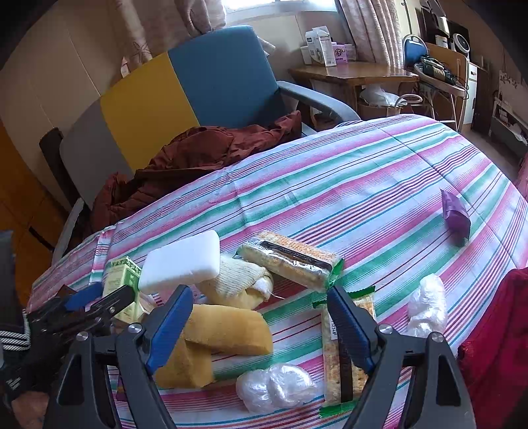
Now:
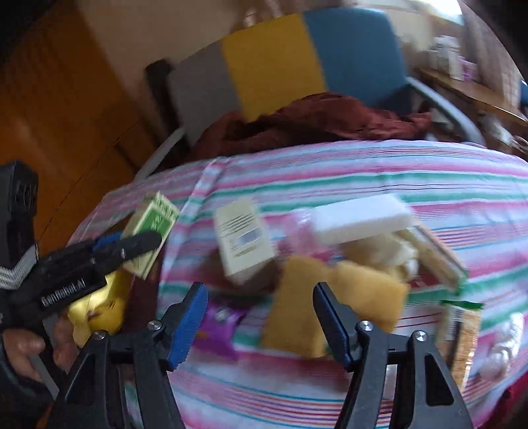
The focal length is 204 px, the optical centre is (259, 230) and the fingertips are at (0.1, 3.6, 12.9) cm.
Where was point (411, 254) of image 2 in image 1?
[258, 274]
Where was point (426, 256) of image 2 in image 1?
[280, 268]
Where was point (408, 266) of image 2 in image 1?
[257, 286]
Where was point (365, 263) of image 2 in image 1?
[214, 297]
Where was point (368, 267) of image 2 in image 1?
[213, 302]
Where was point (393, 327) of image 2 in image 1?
[252, 348]
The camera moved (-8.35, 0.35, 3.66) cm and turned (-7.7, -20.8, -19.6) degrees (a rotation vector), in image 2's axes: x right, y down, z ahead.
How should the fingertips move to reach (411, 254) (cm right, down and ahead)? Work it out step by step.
In image 1: (258, 274)
Lens distortion: too large to triangulate
Depth by eye ≈ 14.9 cm
Right of the camera ≈ 14.1 cm
Down from the camera ≈ 2.3 cm
Offset = (right, down, depth) - fingertips = (14.1, 2.3, 14.9) - (0.1, 3.6, 12.9) = (14.0, -1.3, 2.0) cm
Between the fingers? no
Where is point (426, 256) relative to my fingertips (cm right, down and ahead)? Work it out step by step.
In image 1: (280, 268)
Lens distortion: too large to triangulate
Depth by eye ≈ 14.7 cm
Right of the camera ≈ 16.2 cm
Down from the camera ≈ 2.5 cm
Offset = (right, down, depth) - fingertips = (16.2, 2.5, 14.7) - (0.1, 3.6, 12.9) = (16.1, -1.1, 1.8) cm
Between the fingers? no
